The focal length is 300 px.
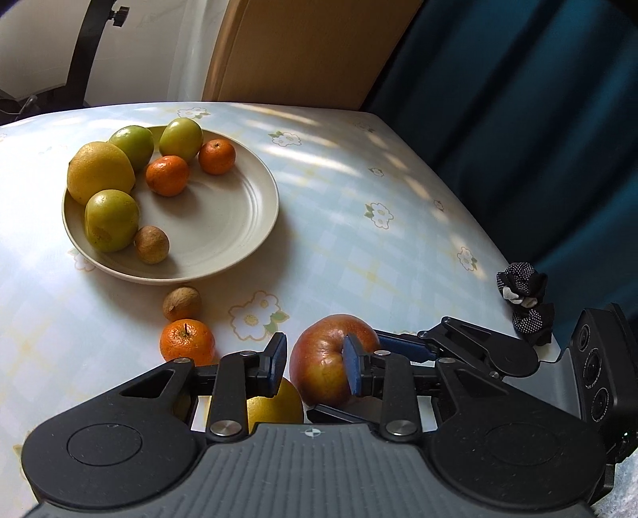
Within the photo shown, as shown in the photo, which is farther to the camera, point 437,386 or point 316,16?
point 316,16

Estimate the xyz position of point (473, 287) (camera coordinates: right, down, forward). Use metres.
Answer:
(0.209, 0.022, 0.352)

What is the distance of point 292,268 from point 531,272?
0.33 meters

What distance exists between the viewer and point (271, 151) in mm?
350

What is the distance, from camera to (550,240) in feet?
1.37

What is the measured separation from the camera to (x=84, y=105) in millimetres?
501

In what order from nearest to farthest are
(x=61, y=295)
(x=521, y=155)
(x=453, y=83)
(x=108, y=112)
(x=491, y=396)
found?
1. (x=491, y=396)
2. (x=61, y=295)
3. (x=108, y=112)
4. (x=521, y=155)
5. (x=453, y=83)

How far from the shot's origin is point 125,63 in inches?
25.09

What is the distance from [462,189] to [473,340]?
437mm

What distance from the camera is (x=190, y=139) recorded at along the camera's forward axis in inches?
9.74

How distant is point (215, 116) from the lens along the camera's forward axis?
355 millimetres

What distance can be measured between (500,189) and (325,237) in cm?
40.4

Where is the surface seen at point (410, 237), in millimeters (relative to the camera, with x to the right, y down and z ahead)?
(118, -40, 353)

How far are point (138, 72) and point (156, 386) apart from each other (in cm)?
106.6

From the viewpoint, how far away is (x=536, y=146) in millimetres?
385

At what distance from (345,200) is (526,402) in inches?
12.17

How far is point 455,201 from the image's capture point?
0.48 m

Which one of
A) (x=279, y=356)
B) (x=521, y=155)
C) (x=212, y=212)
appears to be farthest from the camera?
(x=521, y=155)

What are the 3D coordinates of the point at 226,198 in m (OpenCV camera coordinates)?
(-0.083, -0.069, 0.270)

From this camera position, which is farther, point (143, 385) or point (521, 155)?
point (521, 155)

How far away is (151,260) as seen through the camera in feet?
0.64

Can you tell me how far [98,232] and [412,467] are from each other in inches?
8.47

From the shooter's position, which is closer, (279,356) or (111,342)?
(279,356)
